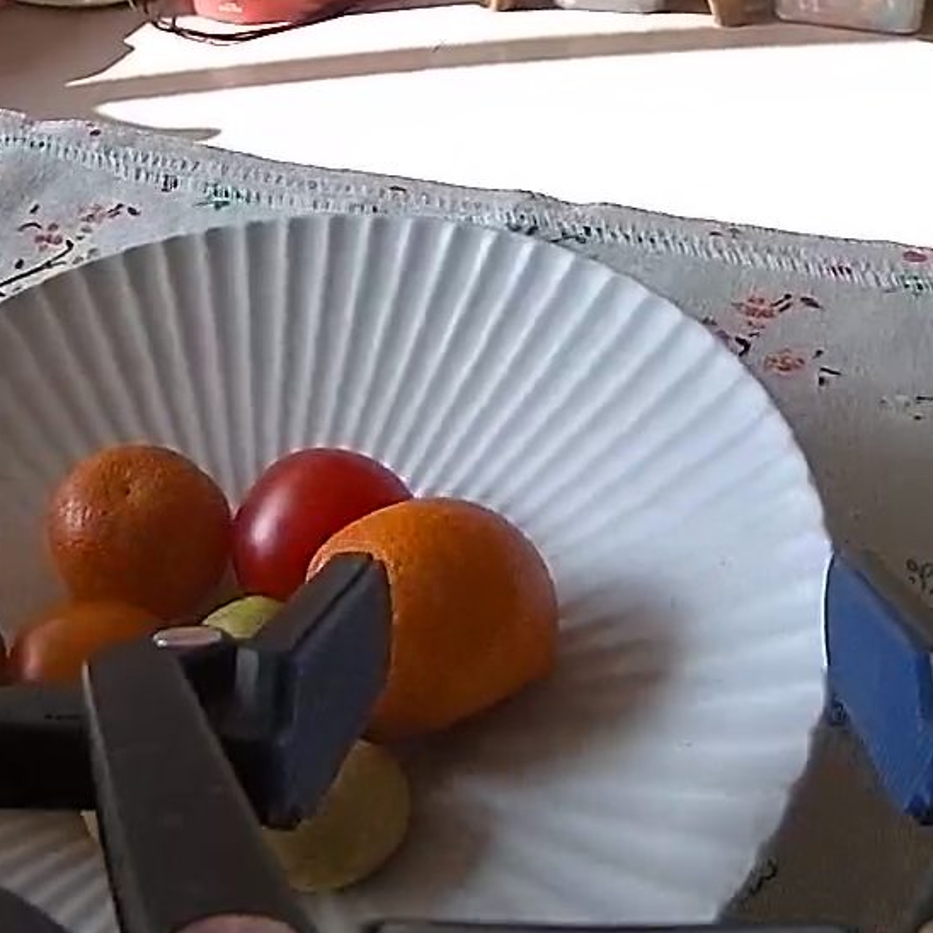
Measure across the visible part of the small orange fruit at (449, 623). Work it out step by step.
Physical size: about 3.6 cm
Endpoints: (407, 503), (480, 710)
Size in pixels = sqrt((480 - 407)^2 + (710 - 503)^2) = 219 px
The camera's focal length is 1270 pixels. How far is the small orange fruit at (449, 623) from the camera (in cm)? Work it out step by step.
Depth = focal length * physical size / size in pixels = 1270 * 3.6 / 219 = 20.9 cm
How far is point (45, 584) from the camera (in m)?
0.240
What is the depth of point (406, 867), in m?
0.186
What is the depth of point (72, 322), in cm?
27.2
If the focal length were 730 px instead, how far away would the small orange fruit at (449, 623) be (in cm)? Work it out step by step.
Depth = focal length * physical size / size in pixels = 730 * 3.6 / 219 = 12.0 cm
